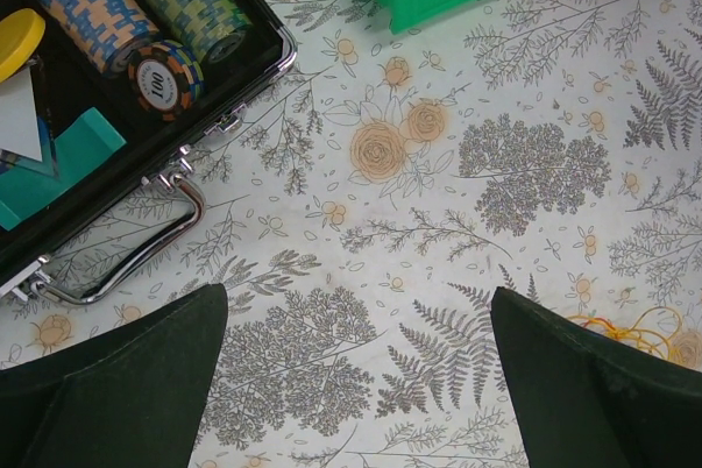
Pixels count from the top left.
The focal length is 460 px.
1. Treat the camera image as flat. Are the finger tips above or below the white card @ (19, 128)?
below
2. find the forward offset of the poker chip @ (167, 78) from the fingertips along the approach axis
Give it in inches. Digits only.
5.7
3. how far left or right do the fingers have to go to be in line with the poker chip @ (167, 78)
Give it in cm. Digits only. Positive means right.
-10.6
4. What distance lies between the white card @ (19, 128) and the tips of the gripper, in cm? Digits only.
21.5
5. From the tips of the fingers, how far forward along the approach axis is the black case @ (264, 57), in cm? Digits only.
15.9
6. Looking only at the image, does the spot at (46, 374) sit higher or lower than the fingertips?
lower
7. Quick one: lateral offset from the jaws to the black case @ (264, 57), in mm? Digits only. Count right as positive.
-54
